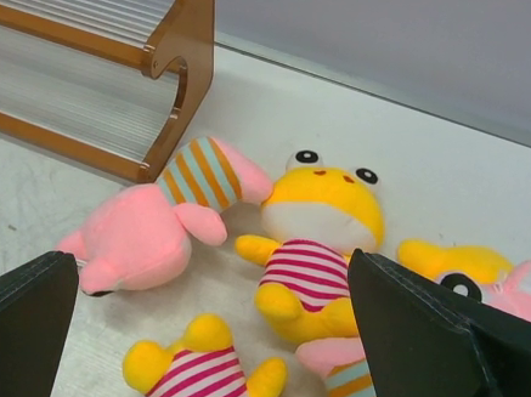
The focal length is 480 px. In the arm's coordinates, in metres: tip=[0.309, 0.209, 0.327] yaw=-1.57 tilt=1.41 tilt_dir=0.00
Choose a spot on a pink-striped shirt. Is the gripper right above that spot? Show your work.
Pink-striped shirt: at (199, 393)
Where the gripper would land: (214, 389)
Error right in the image ≈ -0.011 m
Error up in the image ≈ -0.003 m
Image right, in the arm's axes = (cos(yaw), sin(yaw)) = (cos(-1.57), sin(-1.57)) = (0.001, -1.000)
Image up, in the arm's axes = (-sin(yaw), cos(yaw)) = (1.000, 0.001)
Move = error right · image right + error up · image up = -0.011 · (0.001, -1.000) + (-0.003) · (1.000, 0.001) = (-0.003, 0.011) m
Goal = tip + move = (0.309, 0.209) + (-0.003, 0.011) = (0.306, 0.220) m
Length of the move = √((-0.003)² + 0.011²) = 0.011 m
Lined up (within 0.02 m)? 0.011 < 0.02, so yes
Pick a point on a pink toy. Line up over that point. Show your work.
Pink toy: at (133, 244)
Where the gripper would land: (214, 389)
Error right in the image ≈ -0.071 m
Error up in the image ≈ 0.118 m
Image right, in the arm's axes = (cos(yaw), sin(yaw)) = (cos(-1.57), sin(-1.57)) = (0.001, -1.000)
Image up, in the arm's axes = (-sin(yaw), cos(yaw)) = (1.000, 0.001)
Move = error right · image right + error up · image up = -0.071 · (0.001, -1.000) + 0.118 · (1.000, 0.001) = (0.118, 0.071) m
Goal = tip + move = (0.309, 0.209) + (0.118, 0.071) = (0.427, 0.280) m
Length of the move = √(0.118² + 0.071²) = 0.138 m
Lined up to begin with (within 0.02 m)? 0.138 ≥ 0.02, so no
